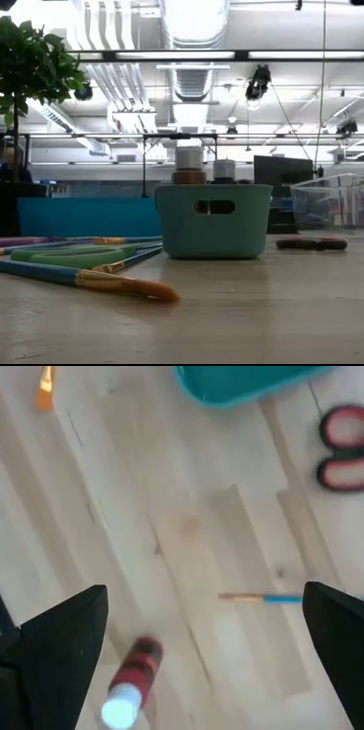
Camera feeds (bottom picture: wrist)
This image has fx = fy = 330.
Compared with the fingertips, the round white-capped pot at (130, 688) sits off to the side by 5.1 cm to the left.
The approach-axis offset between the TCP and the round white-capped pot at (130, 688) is 10.5 cm.
